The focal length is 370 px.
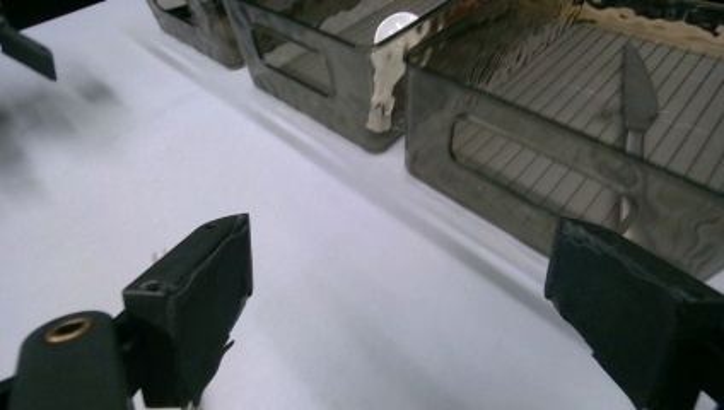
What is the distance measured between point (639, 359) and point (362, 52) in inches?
6.82

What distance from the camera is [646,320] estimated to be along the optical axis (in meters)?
0.066

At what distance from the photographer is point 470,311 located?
17.7 centimetres

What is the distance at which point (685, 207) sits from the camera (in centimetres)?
12.7

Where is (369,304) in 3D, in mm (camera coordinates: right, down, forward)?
(4, 50, 185)

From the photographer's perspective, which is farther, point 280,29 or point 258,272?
point 280,29

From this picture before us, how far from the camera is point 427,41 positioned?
21.0cm

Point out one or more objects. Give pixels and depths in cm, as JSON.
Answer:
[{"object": "knife", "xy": [637, 96], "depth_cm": 25.9}]

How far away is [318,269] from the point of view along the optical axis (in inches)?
7.87

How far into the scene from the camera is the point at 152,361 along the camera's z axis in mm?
64

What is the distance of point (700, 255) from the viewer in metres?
0.134

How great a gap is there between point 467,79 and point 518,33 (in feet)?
0.217

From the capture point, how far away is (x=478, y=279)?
0.614 ft

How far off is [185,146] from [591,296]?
10.88 inches

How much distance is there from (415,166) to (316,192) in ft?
0.209

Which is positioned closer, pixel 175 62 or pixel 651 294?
pixel 651 294

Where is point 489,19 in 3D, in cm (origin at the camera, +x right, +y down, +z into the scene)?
(8.3, -12.1, 24.2)

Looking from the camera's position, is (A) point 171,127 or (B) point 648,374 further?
(A) point 171,127
